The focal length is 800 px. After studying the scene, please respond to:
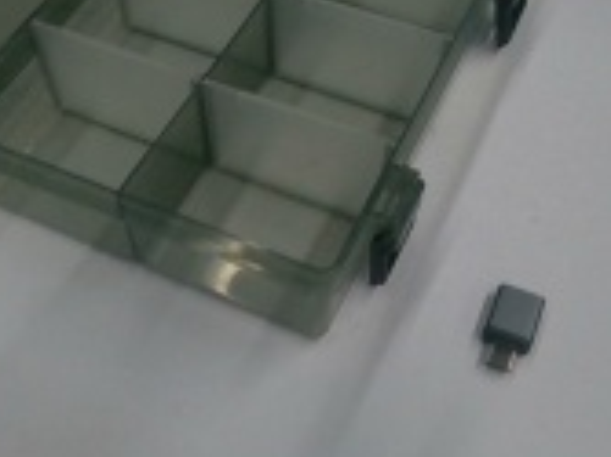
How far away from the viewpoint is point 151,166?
0.235m

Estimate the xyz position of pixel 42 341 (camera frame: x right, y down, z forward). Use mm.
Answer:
(-82, 35, 242)

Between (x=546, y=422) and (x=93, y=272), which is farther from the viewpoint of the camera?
(x=93, y=272)

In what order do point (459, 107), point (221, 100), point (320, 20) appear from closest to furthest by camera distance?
point (221, 100) → point (320, 20) → point (459, 107)

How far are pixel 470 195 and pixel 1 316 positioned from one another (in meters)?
0.160

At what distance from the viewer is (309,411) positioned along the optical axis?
0.231 metres

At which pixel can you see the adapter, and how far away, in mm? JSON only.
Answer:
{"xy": [510, 323], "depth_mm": 239}

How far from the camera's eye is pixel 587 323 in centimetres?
24.9

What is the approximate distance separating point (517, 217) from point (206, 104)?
0.361 feet

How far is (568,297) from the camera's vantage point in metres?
0.254

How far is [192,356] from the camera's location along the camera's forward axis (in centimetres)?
24.0

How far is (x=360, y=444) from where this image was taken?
0.225 metres

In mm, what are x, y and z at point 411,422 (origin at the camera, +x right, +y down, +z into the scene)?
(30, 56, 230)

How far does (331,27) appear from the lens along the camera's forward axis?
0.273m

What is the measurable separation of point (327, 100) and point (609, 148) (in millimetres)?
101

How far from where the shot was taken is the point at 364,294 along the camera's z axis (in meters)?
0.253

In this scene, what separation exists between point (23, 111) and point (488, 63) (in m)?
0.173

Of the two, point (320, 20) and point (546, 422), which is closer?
point (546, 422)
